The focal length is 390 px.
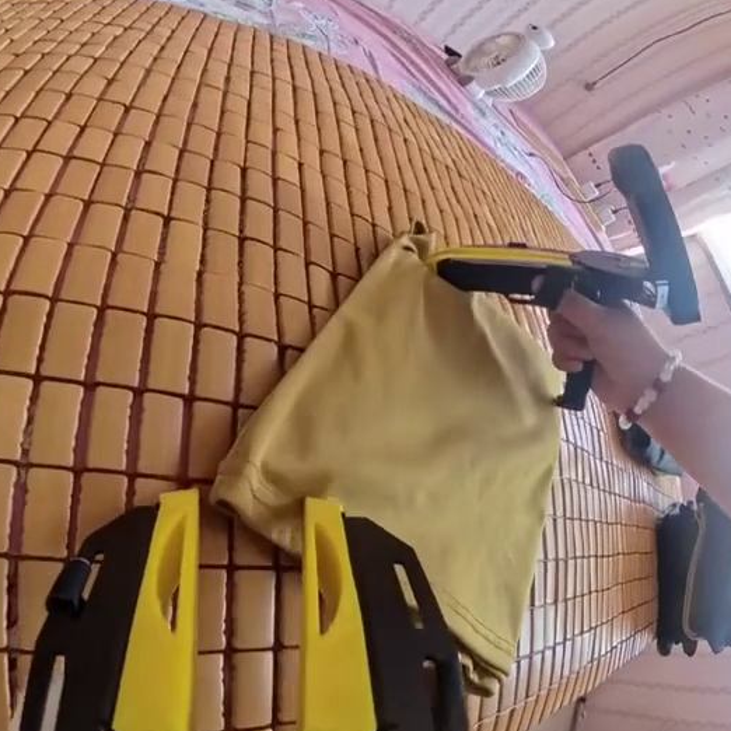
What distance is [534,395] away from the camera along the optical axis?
1.140 ft

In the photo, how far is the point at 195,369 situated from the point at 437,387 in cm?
16.0

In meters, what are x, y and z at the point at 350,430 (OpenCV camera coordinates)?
(-0.008, 0.035, 0.217)

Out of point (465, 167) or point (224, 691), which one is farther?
point (465, 167)

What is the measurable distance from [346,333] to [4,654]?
0.244 metres

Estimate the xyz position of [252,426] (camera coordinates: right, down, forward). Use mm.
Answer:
(-53, 28, 182)

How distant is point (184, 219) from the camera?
228 mm

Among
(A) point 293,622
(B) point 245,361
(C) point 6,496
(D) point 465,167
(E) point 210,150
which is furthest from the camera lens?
(D) point 465,167

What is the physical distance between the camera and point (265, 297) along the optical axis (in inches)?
9.29

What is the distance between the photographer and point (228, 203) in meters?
0.257

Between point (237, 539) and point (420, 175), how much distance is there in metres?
0.450

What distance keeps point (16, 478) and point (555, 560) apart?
41.9 cm

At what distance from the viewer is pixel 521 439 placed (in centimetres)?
31.7

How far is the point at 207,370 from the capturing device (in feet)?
0.626

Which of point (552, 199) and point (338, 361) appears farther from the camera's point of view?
point (552, 199)

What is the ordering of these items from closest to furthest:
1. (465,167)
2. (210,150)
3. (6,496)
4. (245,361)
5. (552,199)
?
(6,496) < (245,361) < (210,150) < (465,167) < (552,199)

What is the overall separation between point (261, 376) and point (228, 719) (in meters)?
0.175

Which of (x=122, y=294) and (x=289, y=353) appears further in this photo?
(x=289, y=353)

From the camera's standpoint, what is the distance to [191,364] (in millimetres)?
186

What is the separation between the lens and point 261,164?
0.983ft

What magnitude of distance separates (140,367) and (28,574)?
4.26 inches

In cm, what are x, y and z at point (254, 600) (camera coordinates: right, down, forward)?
(-4.8, 10.6, 15.4)

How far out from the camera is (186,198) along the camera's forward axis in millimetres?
238
